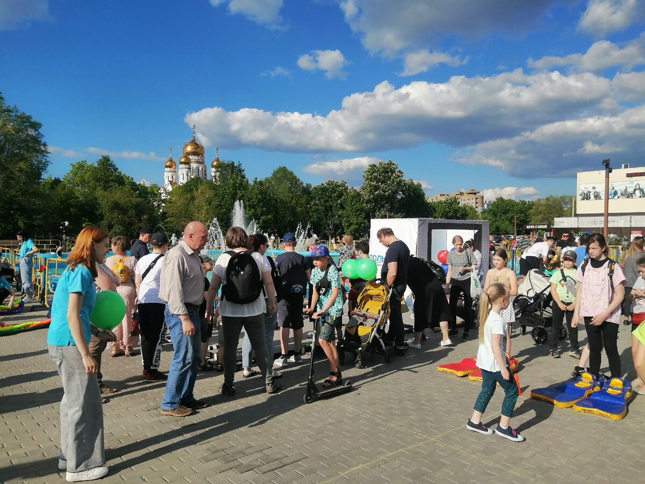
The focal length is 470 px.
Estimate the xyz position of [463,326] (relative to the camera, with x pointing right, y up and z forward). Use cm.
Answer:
(316, -191, 1061)

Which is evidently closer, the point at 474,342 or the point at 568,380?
the point at 568,380

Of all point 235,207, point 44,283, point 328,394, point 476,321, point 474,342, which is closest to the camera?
point 328,394

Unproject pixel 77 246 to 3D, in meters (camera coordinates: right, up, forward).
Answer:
(-1.97, -0.03, 3.78)

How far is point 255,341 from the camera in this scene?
570cm

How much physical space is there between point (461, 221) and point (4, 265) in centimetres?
1358

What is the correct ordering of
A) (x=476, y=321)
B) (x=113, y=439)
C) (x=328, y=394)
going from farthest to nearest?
(x=476, y=321) → (x=328, y=394) → (x=113, y=439)

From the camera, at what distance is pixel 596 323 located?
19.2ft

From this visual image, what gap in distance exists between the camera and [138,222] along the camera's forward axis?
56.3 metres

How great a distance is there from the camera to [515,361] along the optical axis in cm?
535

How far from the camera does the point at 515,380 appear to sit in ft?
14.7

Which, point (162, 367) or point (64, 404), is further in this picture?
point (162, 367)

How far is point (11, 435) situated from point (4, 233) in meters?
44.3

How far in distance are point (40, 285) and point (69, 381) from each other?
1163 cm

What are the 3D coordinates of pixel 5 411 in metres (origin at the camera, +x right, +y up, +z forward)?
(-3.50, -1.87, 5.21)

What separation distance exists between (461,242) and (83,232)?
8004 mm

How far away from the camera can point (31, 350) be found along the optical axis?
8.03 metres

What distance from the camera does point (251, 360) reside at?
666cm

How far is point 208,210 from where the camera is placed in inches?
2518

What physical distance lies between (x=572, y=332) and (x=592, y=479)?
4.43 m

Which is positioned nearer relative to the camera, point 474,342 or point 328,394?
point 328,394

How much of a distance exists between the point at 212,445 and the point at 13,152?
163 feet

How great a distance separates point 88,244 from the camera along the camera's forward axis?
379 centimetres
